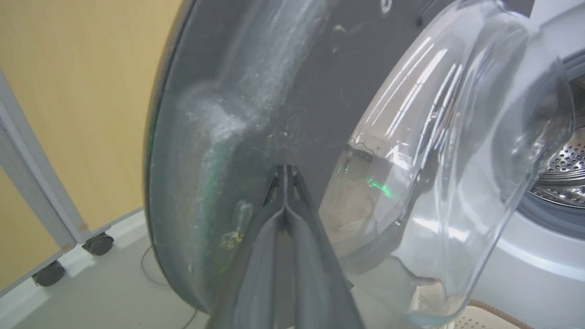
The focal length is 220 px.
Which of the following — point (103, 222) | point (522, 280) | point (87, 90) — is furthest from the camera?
point (103, 222)

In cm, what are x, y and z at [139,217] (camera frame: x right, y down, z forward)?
(-52.4, 20.6, 77.5)

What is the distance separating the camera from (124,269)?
2.027 feet

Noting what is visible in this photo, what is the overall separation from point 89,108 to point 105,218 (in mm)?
349

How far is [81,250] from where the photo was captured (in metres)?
0.663

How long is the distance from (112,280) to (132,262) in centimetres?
6.1

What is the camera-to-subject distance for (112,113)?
0.624m

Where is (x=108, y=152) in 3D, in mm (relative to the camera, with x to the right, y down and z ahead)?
(-535, -19, 650)

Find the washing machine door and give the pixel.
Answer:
(274, 91)

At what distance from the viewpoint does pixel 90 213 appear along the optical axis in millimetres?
656

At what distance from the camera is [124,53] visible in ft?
1.918

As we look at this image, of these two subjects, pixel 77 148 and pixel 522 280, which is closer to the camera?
pixel 522 280

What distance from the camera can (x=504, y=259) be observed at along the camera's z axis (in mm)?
447

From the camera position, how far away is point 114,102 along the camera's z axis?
619mm

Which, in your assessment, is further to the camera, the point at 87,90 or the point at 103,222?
the point at 103,222

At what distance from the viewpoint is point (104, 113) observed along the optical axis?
1.998 ft

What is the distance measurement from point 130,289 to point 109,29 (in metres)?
0.676

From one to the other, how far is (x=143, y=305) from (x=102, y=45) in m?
0.666
